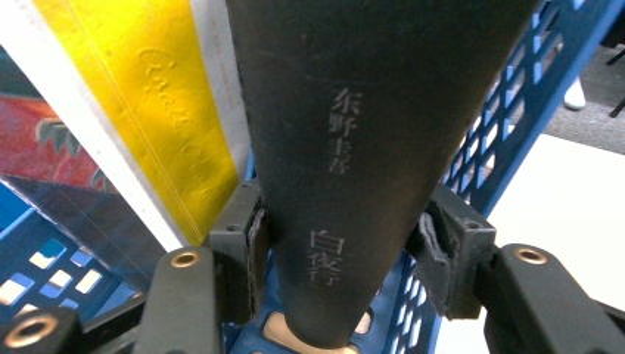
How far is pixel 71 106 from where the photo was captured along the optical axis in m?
0.08

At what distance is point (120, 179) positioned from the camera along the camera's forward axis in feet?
0.33

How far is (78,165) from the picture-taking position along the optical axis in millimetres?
124

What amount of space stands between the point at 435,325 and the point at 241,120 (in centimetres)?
10.3

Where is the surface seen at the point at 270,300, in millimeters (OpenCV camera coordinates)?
(-25, 75, 196)

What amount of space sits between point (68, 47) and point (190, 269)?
53 millimetres

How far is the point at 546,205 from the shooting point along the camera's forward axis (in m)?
0.25

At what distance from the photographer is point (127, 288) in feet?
0.64

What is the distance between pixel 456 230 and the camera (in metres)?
0.07

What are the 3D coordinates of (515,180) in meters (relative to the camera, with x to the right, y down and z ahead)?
(0.171, 0.002, 0.267)

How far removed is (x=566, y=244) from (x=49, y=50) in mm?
302

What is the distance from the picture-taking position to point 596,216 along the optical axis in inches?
9.75

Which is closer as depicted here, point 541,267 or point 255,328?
point 541,267

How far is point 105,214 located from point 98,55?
95 mm

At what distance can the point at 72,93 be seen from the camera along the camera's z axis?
72 mm

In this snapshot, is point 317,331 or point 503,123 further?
point 317,331

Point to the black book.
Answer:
[361,133]

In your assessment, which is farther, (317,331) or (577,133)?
(577,133)
